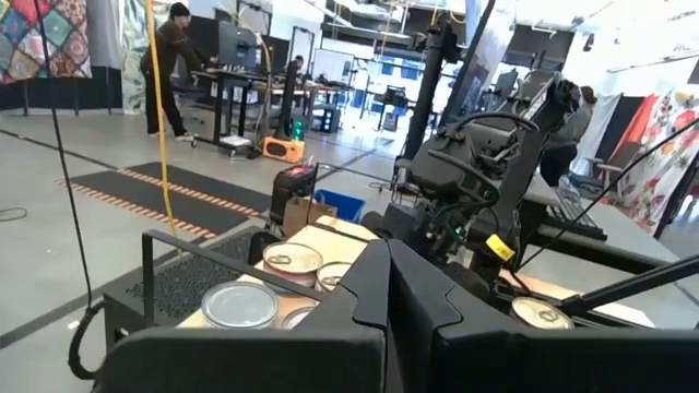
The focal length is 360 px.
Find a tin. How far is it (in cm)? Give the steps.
Pixel: (292, 260)
Endpoints: (263, 251), (316, 269)
Apparent size = sqrt((316 - 263)**2 + (269 - 251)**2) = 56 px
Real size ~ 8.2 cm
Depth = focal length * real size / apparent size = 360 * 8.2 / 56 = 52.7 cm
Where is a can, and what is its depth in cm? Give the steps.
Pixel: (238, 304)
Endpoints: (201, 305), (277, 305)
Apparent size = 277 - 201 = 76 px
Real size ~ 8.4 cm
Depth = focal length * real size / apparent size = 360 * 8.4 / 76 = 39.8 cm
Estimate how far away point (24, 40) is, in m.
3.868
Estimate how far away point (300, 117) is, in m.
4.774
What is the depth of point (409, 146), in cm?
110.0
